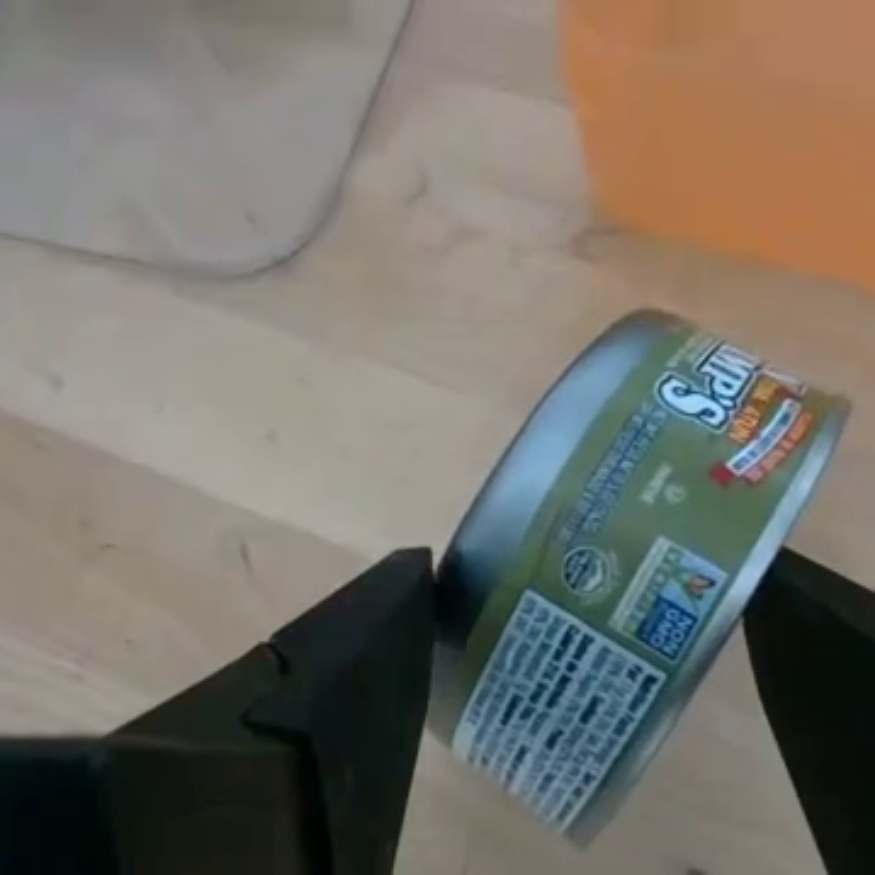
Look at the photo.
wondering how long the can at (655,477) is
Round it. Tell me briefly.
A ruler laid along the can at (655,477) would read about 7 centimetres.
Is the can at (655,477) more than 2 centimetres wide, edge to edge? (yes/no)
Yes.
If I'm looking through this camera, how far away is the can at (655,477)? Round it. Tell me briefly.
The range from the camera to the can at (655,477) is 10 centimetres.
